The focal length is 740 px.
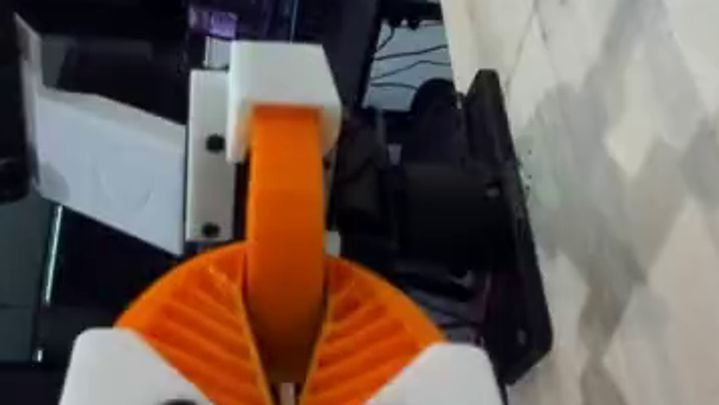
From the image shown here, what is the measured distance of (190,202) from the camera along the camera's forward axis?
296 mm

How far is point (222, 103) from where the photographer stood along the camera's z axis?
0.28 meters

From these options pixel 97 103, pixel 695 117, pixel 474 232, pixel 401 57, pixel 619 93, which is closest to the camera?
pixel 695 117

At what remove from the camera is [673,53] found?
1.056 ft

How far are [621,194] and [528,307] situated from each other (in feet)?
0.30

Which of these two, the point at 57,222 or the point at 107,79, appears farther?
the point at 57,222

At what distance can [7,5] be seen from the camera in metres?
0.32

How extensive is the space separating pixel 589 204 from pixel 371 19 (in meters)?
0.66

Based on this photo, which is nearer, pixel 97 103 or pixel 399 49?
pixel 97 103

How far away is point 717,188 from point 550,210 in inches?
5.24

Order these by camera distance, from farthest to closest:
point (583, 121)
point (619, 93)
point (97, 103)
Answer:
point (583, 121), point (619, 93), point (97, 103)

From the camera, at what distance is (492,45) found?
0.52 meters

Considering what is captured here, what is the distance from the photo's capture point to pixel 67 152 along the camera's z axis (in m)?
0.33

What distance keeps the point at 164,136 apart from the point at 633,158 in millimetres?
208

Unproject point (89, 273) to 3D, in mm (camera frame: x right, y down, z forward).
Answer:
(-1113, 291, 2931)

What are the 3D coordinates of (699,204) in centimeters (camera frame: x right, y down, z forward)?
(12.8, 0.1, 29.9)

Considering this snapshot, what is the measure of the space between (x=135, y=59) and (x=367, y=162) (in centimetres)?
12.7

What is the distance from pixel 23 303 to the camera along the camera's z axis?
9.107 ft

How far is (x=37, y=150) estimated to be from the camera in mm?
340

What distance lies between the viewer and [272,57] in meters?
0.23

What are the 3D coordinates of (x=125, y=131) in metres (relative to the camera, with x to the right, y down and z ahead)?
(-0.104, -0.032, 0.319)

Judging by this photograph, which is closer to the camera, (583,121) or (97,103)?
(97,103)

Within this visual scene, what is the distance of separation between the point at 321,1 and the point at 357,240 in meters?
0.78
